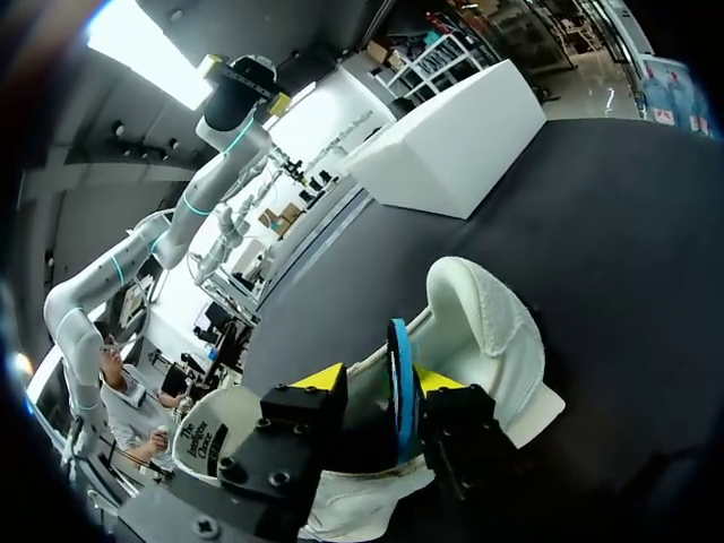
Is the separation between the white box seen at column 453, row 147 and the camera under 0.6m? Yes
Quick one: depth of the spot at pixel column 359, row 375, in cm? Looks like 13.0cm.
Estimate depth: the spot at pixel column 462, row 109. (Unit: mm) 242mm from the camera.
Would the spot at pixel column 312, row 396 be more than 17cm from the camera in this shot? No
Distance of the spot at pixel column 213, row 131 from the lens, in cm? I'd estimate 30.5cm.
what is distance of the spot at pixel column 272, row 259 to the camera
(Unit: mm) Depth: 4100mm.
